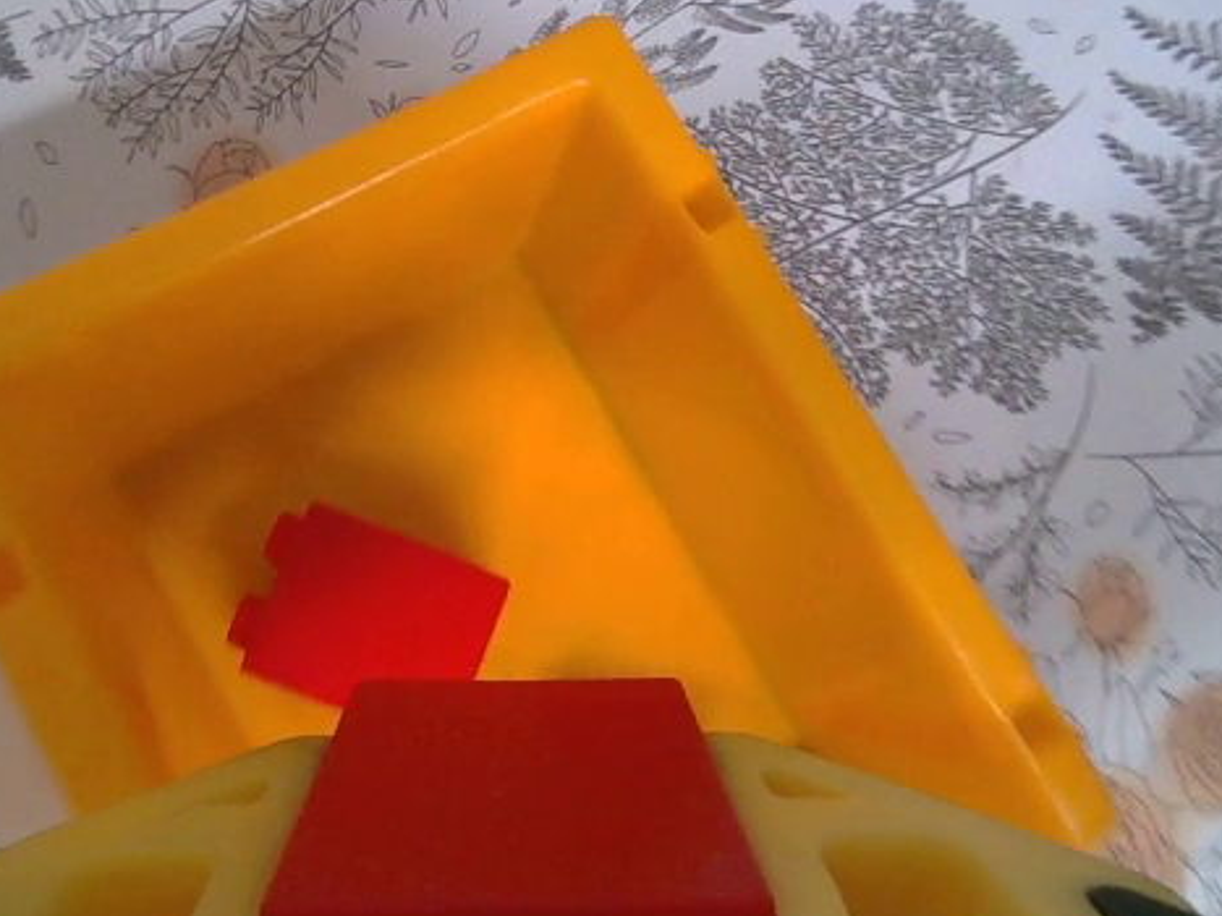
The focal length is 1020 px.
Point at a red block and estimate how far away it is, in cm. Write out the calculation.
Pixel: (519, 862)
Edge pixels: (283, 859), (752, 859)
Apparent size = 752 - 283 = 469 px
True size ≈ 3.1 cm
Depth = focal length × true size / apparent size = 1020 × 3.1 / 469 = 6.7 cm
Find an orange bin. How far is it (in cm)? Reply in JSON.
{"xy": [501, 331], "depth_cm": 22.2}
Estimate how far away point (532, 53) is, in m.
0.154
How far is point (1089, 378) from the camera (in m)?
0.241
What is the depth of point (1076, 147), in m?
0.253
